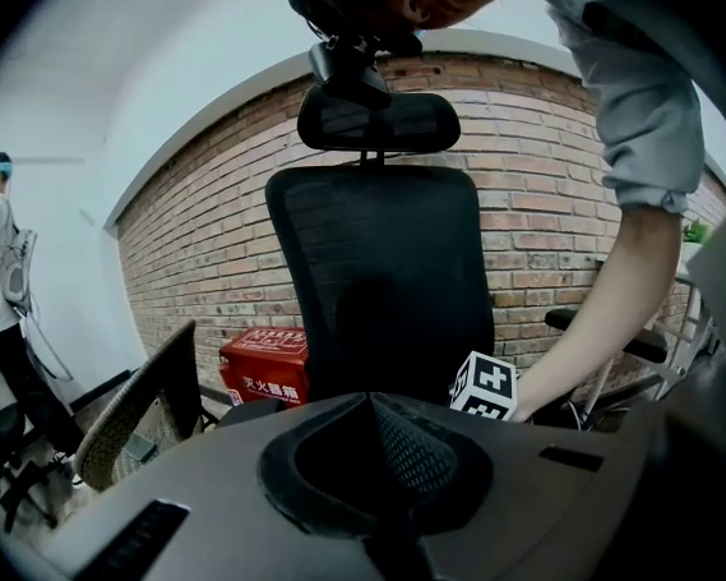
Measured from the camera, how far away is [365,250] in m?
0.41

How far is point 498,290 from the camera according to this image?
0.54m

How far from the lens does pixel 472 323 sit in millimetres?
430

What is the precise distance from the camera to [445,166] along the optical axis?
497mm

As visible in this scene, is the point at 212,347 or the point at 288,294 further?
the point at 212,347

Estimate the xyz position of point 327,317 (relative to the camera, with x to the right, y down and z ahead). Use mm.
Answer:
(-72, 54, 378)

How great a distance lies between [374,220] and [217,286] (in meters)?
0.83

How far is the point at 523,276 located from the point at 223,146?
128.8 centimetres

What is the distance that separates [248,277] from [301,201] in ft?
1.69

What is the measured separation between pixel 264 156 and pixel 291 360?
74.5 centimetres

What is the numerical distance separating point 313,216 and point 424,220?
10.12 inches

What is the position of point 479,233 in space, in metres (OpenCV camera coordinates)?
(0.309, -0.156, 0.456)

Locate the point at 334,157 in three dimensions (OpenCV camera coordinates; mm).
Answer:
(-93, -440, 563)

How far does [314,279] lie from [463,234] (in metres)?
0.38

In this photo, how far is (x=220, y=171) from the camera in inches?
25.98

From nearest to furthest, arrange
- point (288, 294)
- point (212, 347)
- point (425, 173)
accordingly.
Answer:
point (425, 173) → point (288, 294) → point (212, 347)

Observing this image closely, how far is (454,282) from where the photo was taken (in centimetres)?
43.1

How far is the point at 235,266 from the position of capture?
74.6 centimetres

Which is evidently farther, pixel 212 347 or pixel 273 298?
pixel 212 347

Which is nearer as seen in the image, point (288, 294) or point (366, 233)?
point (366, 233)

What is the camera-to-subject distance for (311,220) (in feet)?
1.30

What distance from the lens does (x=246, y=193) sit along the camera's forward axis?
0.66 meters

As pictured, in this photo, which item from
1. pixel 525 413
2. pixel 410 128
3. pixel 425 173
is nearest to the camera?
pixel 525 413
